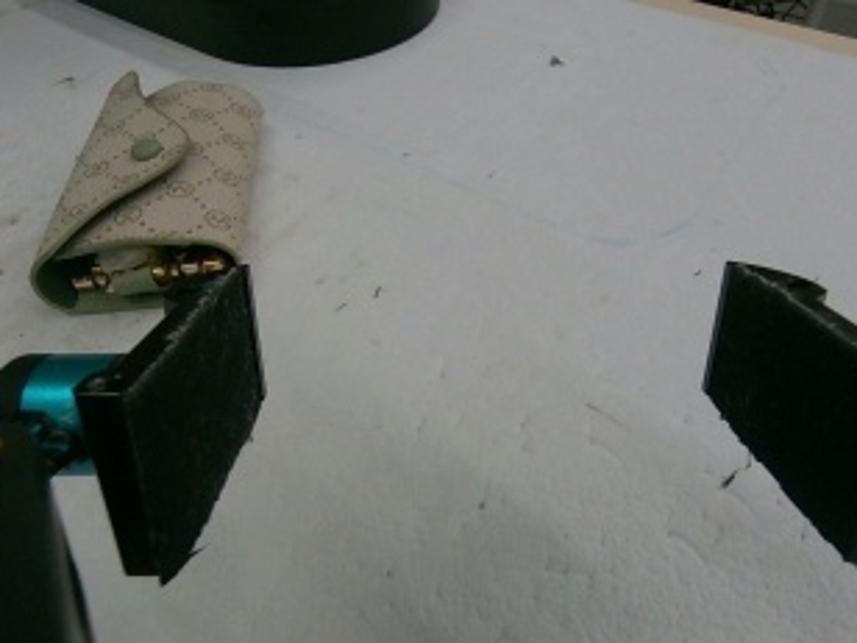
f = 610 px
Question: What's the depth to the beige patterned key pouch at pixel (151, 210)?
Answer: The depth of the beige patterned key pouch at pixel (151, 210) is 0.189 m.

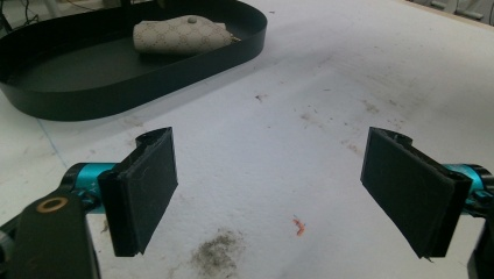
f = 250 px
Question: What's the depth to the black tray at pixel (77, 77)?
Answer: The depth of the black tray at pixel (77, 77) is 0.256 m.

